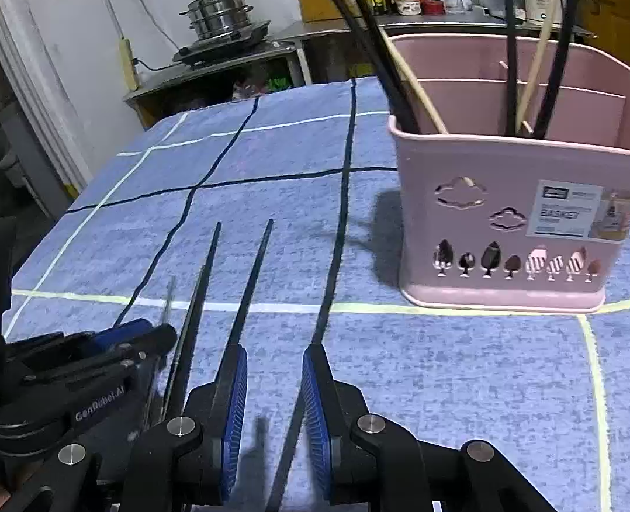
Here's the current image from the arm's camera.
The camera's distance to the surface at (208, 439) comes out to 71 mm.
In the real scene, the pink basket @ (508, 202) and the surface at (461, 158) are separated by 34 mm, point to point.
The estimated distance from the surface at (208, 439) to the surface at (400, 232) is 221 mm.
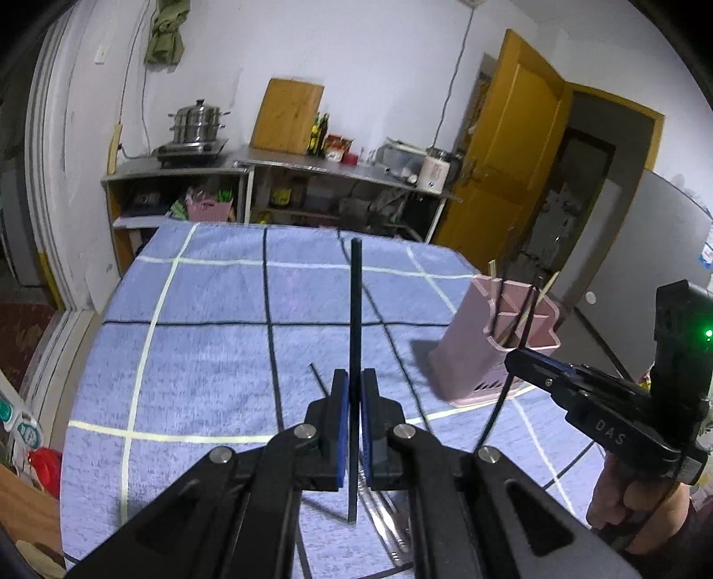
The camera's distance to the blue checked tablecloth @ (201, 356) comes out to 281 mm.
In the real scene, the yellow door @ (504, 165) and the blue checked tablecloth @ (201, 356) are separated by 1844 mm, point to point.
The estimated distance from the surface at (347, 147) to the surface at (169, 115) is 1019 mm.
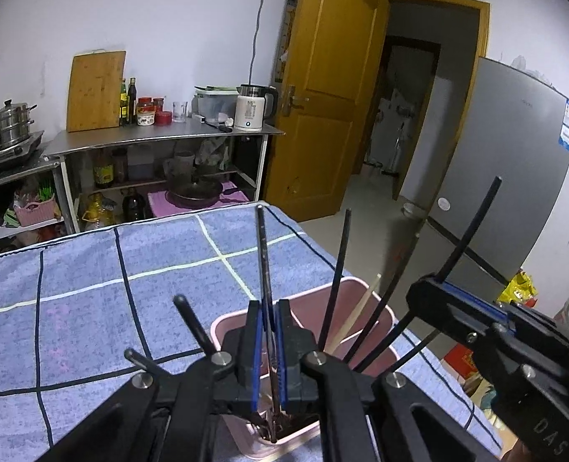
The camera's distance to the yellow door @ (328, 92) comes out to 1439 mm.
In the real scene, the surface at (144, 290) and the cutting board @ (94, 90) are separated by 1268 mm, point to point.
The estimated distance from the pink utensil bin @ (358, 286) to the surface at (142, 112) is 1392 mm.
